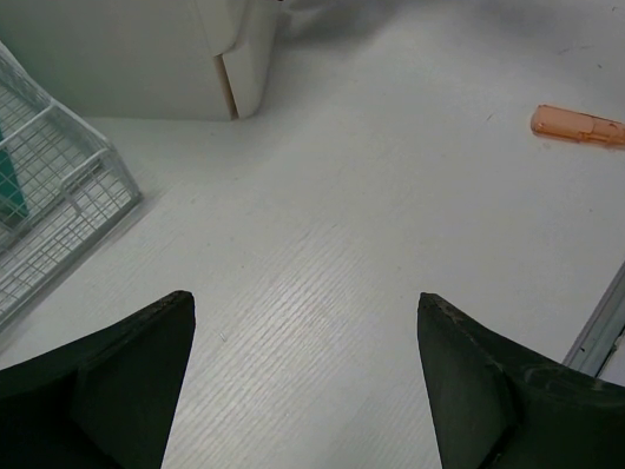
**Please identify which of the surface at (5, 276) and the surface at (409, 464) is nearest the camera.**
The surface at (409, 464).

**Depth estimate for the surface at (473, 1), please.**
48.5cm.

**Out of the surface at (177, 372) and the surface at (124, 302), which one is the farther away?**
The surface at (124, 302).

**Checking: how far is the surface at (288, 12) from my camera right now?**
48.8cm.

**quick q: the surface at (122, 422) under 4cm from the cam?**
No.

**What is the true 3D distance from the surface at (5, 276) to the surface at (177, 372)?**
30.5cm.

